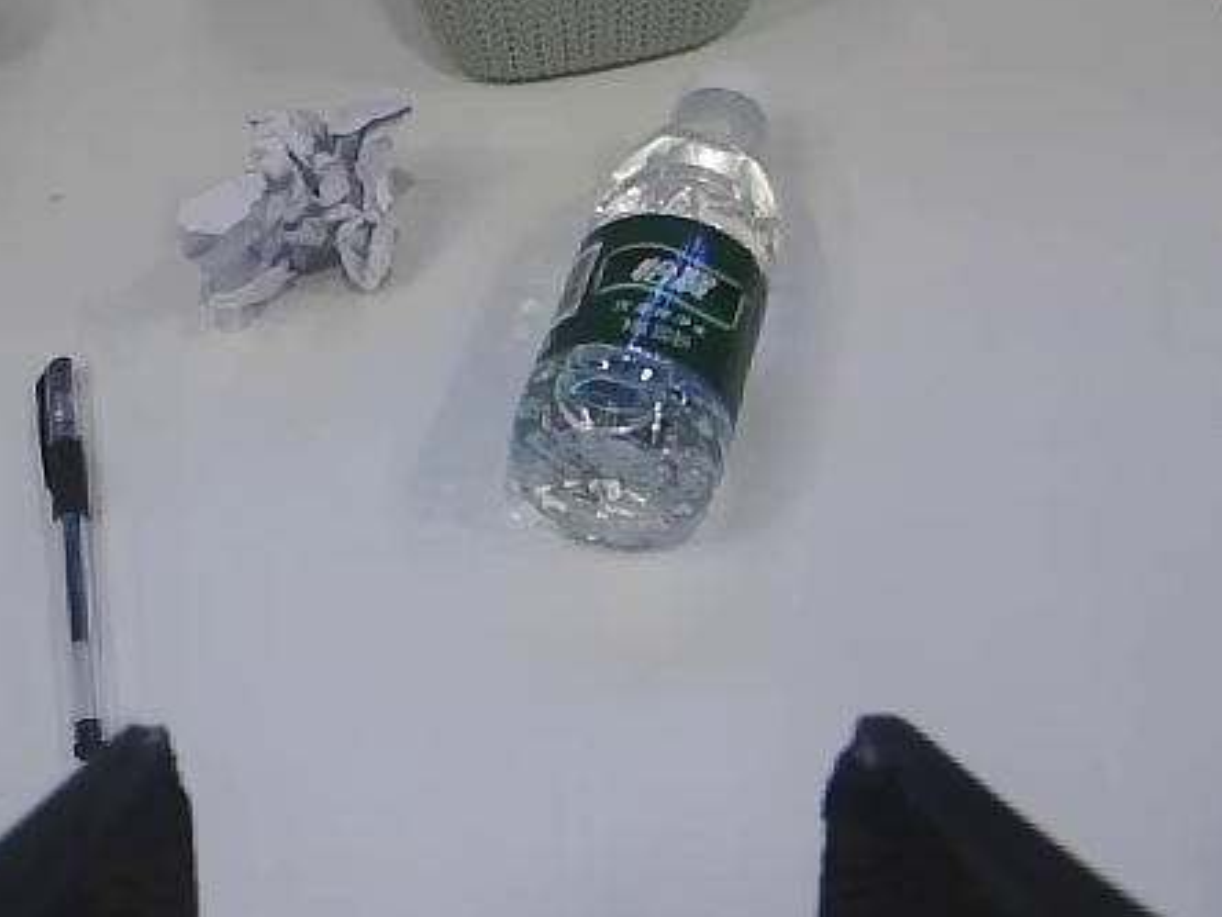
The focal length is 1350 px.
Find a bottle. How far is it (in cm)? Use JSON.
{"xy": [626, 417], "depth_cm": 35.9}
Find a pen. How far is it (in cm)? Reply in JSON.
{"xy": [56, 403], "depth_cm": 44.9}
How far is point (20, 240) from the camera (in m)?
0.51
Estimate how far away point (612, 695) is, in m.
0.37
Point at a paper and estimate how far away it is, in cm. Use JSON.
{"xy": [306, 210], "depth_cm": 44.7}
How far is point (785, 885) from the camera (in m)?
0.33
